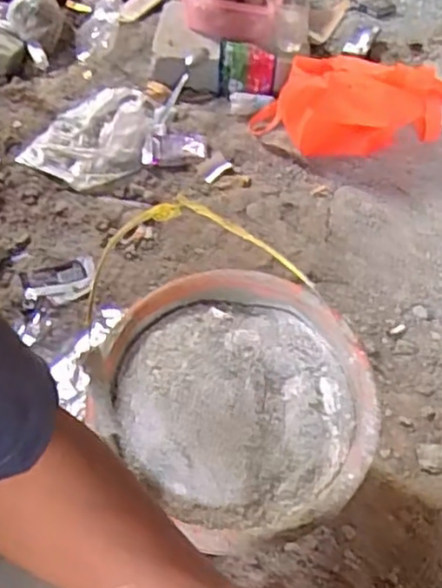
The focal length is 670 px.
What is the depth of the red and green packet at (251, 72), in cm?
131.0
